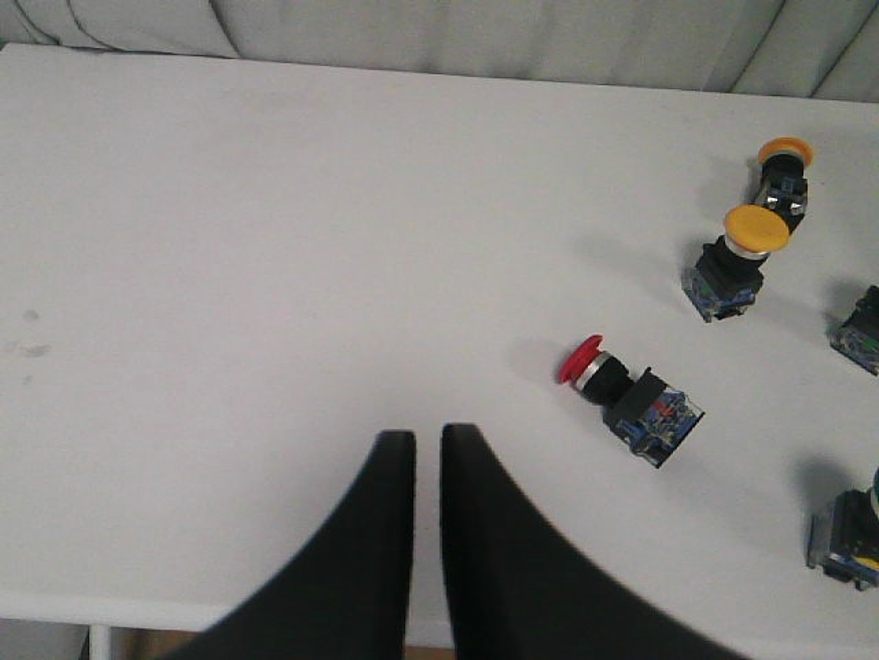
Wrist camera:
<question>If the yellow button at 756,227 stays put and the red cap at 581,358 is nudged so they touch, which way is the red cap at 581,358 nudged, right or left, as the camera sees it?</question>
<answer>right</answer>
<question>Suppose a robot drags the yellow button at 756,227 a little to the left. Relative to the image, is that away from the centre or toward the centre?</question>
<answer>toward the centre</answer>
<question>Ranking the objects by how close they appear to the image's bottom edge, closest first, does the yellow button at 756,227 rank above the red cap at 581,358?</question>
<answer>no</answer>
